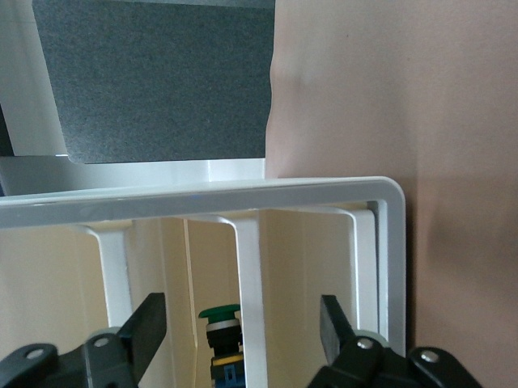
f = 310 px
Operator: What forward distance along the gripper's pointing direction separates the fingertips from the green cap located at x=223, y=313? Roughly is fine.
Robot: 91 mm.
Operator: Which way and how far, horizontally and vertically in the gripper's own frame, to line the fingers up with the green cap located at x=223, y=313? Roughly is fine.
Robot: Left 21 mm, down 42 mm.
